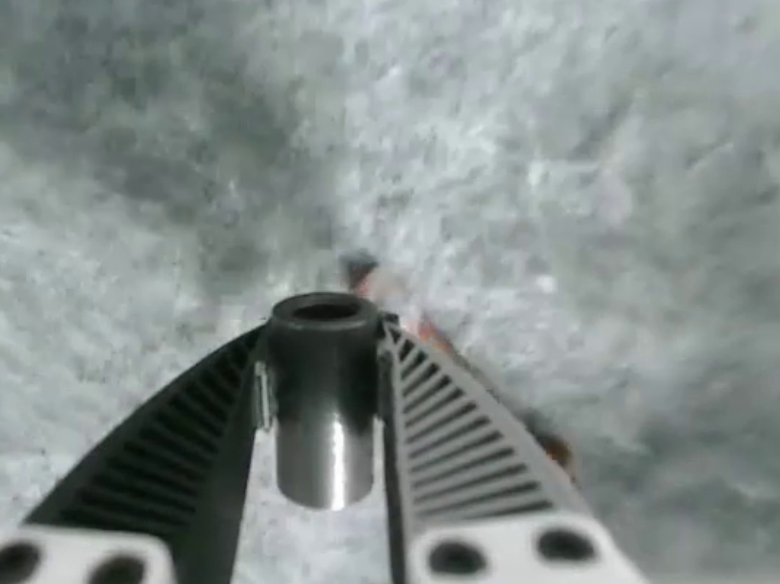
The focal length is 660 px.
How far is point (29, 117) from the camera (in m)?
0.139
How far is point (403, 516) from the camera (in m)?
0.080
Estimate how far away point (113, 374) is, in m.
0.155
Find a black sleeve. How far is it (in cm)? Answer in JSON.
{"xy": [323, 410], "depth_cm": 11.0}
